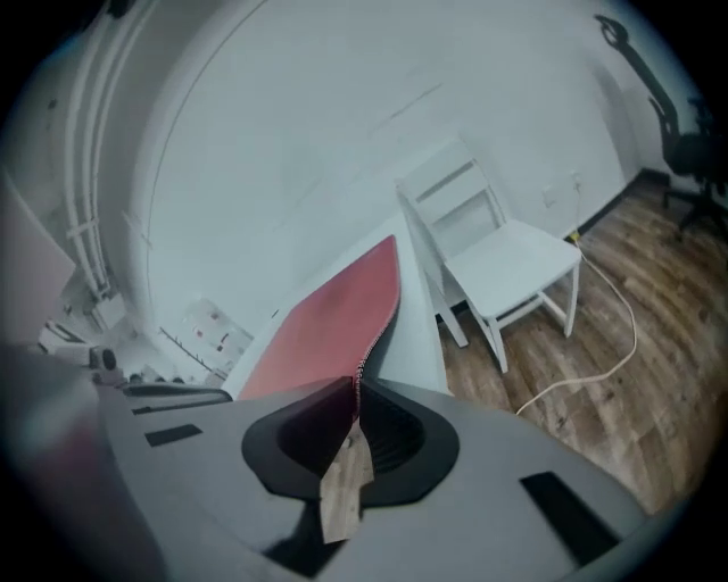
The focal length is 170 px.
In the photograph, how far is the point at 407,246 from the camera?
0.287 m

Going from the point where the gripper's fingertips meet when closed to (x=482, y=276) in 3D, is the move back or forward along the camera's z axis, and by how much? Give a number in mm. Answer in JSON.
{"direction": "forward", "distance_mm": 443}

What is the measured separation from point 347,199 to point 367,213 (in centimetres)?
11.4

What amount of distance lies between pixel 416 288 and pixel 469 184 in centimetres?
71.6

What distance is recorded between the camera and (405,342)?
5.90 inches

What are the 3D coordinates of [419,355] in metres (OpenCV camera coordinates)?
(0.047, 0.051, 0.131)

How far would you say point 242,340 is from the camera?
54.02 inches

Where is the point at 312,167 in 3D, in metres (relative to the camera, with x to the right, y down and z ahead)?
(-0.226, -0.574, 0.669)

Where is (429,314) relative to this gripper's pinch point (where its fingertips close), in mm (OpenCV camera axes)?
(75, -31, 60)

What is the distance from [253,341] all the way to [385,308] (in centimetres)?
85.8

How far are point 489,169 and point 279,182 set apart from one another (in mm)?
973

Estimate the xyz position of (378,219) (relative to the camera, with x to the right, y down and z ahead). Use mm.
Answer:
(78, -346, 774)

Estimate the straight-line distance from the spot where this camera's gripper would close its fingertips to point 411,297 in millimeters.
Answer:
111

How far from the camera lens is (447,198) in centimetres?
63.1

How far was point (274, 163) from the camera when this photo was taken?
0.660 meters

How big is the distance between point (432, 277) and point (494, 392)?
679 mm

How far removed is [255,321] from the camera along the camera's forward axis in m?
1.300

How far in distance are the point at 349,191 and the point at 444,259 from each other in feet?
1.805

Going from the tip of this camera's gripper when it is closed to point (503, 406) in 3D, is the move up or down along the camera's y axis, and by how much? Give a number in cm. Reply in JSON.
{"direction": "down", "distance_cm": 47.5}

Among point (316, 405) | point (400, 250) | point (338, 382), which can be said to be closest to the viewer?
point (316, 405)

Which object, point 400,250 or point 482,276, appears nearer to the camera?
point 400,250

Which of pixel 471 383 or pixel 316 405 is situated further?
pixel 471 383

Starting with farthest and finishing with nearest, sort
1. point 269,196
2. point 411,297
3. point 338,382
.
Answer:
point 269,196 > point 411,297 > point 338,382

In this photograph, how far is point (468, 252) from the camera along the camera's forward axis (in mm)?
697

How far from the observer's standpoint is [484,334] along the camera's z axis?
90.2cm

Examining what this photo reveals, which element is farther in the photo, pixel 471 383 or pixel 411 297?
pixel 471 383

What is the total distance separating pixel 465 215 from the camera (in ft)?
2.276
